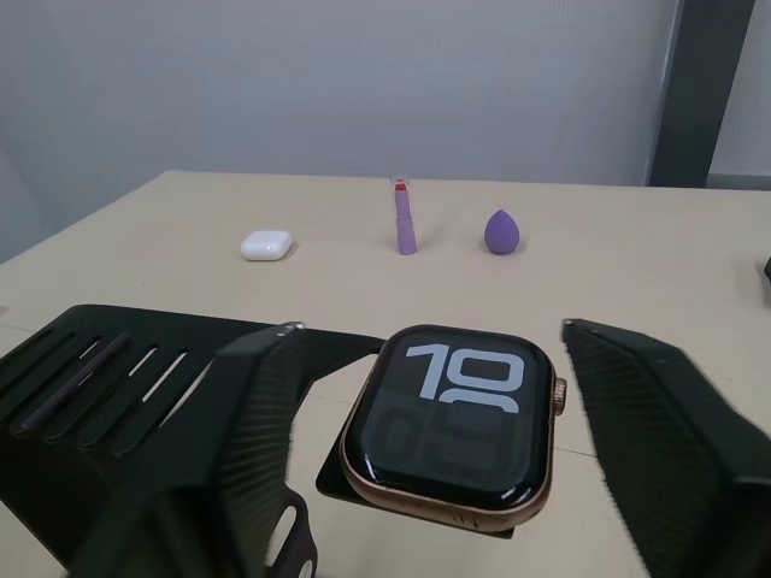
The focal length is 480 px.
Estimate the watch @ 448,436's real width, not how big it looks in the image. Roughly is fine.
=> 4 cm or so.
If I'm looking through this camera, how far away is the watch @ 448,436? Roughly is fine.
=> About 9 cm from the camera.
